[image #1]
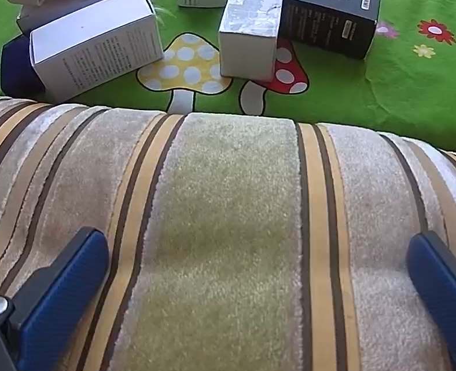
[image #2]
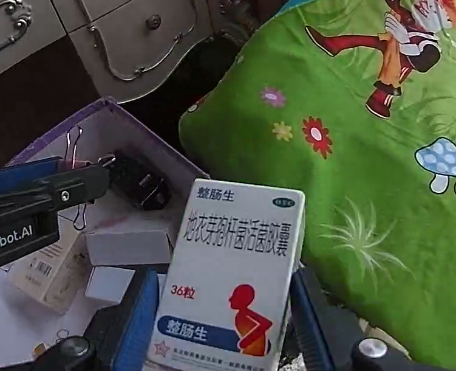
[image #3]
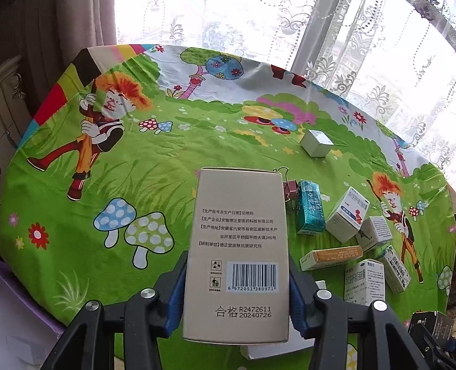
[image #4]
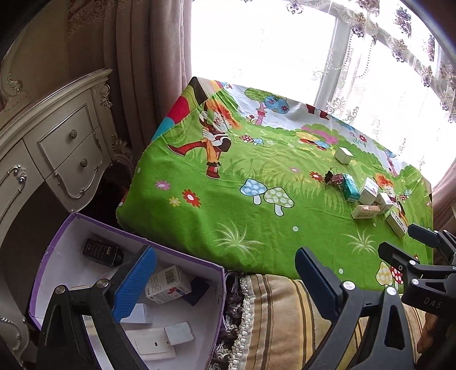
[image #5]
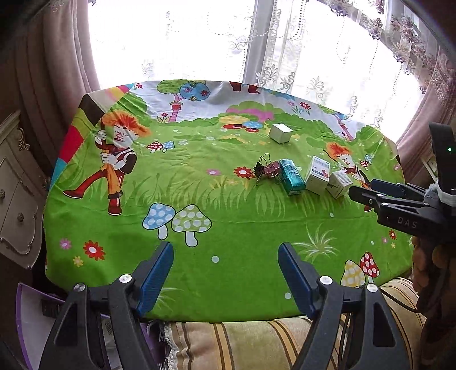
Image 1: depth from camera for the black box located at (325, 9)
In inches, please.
Approx. 8 inches.

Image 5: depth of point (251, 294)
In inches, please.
Approx. 8 inches.

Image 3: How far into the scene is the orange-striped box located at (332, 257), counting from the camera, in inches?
Approx. 7 inches.

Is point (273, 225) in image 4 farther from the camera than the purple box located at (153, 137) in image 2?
No.

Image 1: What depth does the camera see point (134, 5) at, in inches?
Approx. 8 inches.

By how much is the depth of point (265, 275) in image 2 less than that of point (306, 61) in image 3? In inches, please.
14 inches.

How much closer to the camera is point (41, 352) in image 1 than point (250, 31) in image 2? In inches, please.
26 inches.

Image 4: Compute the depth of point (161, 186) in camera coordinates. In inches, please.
Approx. 10 inches.

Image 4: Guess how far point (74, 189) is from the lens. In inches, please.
Approx. 16 inches.

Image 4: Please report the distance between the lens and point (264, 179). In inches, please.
Approx. 13 inches.

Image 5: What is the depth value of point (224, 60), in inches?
Approx. 20 inches.

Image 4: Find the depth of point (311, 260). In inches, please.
Approx. 3 inches.

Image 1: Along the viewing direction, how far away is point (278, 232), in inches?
Approx. 5 inches.

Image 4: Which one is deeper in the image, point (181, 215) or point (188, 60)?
Point (188, 60).

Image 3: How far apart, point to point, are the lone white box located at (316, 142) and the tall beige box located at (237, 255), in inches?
Approx. 11 inches.

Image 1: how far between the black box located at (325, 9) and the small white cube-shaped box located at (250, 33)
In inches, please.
Approx. 2 inches.

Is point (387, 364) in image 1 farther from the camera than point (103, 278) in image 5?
No.

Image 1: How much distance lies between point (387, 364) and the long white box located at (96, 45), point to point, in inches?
Approx. 9 inches.

